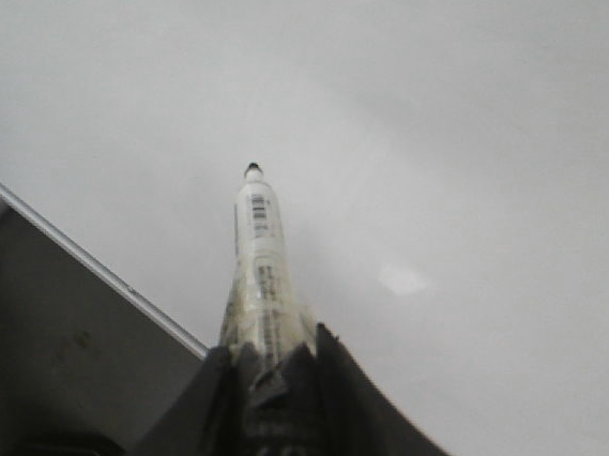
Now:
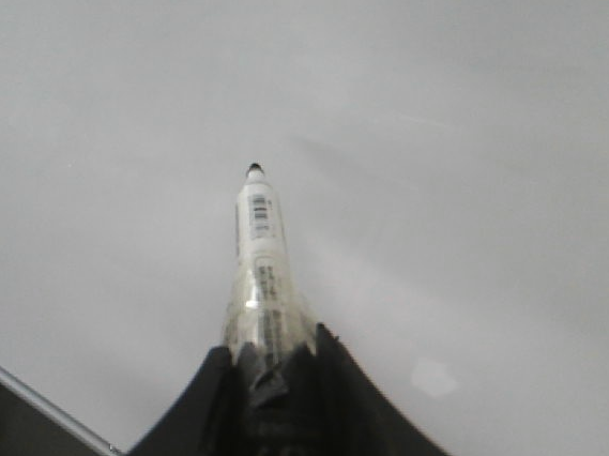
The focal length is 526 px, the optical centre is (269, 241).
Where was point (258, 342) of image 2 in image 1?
moved
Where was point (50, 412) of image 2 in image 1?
[76, 260]
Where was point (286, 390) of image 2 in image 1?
on the gripper
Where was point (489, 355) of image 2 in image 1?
[454, 268]
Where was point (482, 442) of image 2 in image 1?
[433, 330]
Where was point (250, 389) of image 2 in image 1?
on the gripper
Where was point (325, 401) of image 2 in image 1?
on the gripper
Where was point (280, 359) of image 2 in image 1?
on the gripper
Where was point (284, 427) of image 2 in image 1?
on the gripper
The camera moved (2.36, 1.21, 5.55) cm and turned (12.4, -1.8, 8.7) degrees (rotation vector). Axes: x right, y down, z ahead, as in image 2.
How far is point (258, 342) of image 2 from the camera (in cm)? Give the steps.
In image 1: it moved, so can't triangulate
Depth by eye ≈ 10.8 cm
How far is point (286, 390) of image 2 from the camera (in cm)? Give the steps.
In image 1: it moves with the camera, so can't triangulate
Depth by eye ≈ 9.2 cm
